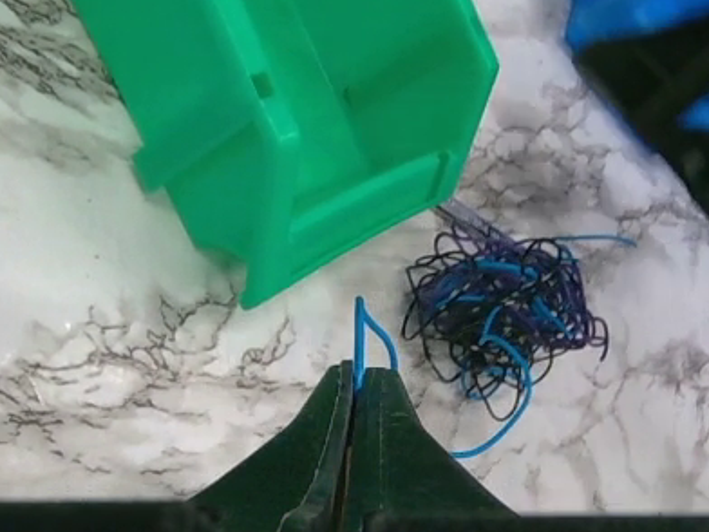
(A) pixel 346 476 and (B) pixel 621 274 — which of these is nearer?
(A) pixel 346 476

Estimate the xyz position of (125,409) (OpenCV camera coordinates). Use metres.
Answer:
(-0.074, 0.046, 0.231)

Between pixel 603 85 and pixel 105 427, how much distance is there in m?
0.25

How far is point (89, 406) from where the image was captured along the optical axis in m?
0.22

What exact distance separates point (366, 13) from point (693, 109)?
145mm

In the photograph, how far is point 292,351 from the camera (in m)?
0.28

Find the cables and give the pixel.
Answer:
(503, 308)

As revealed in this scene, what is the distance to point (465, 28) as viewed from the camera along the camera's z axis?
10.38 inches

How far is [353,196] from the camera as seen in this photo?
25.8cm

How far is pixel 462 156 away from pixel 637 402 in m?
0.24

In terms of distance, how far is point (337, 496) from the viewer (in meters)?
0.08

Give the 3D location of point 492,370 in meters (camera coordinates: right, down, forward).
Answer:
(0.066, 0.050, 0.334)

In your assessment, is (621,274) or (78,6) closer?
(78,6)

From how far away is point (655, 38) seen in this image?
302 mm

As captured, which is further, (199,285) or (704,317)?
(704,317)

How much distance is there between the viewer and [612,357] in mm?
432

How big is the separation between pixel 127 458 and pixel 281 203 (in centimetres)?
9.6

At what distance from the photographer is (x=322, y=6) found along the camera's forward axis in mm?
295
